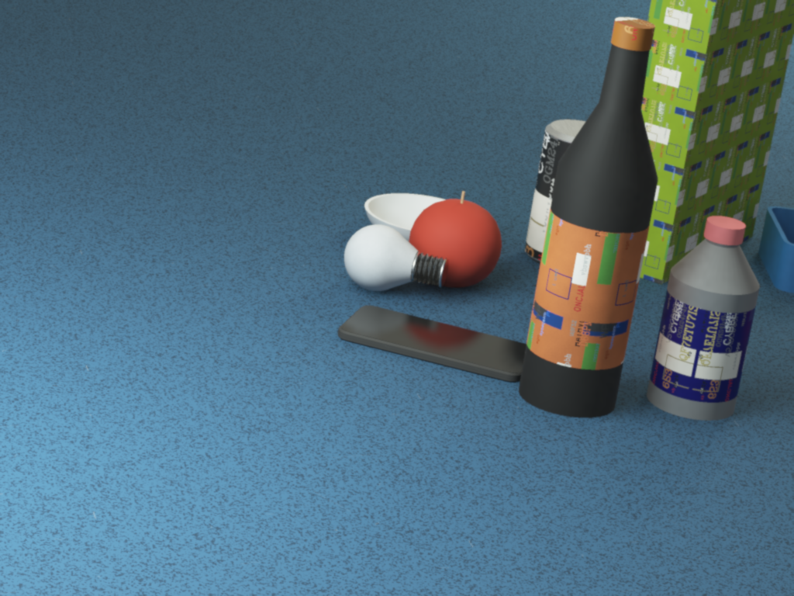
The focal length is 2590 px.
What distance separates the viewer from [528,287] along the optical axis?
223.8 centimetres

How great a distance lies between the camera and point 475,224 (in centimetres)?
217.4

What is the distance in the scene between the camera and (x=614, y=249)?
75.89 inches

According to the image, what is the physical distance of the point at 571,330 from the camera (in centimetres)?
195.0

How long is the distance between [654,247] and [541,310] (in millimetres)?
353

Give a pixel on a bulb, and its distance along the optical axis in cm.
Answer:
[390,261], 214.2 cm

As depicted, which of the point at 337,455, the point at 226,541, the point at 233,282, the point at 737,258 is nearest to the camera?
the point at 226,541

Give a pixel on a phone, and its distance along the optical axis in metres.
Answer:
(435, 342), 2.056 metres

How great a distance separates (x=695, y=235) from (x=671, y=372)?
355 millimetres

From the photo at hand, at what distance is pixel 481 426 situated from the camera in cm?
192.8

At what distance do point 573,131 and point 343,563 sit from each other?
700mm

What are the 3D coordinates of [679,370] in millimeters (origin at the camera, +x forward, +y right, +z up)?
(1997, 218, -56)

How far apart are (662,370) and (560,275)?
129 millimetres

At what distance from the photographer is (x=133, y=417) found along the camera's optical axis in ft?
6.07

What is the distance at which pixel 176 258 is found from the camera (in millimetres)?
2177

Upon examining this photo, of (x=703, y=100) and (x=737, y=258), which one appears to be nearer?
(x=737, y=258)

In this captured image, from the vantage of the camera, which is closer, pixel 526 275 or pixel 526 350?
pixel 526 350

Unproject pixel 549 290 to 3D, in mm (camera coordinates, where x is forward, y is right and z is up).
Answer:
(1954, 115, 6)

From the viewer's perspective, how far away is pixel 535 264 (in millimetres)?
2300
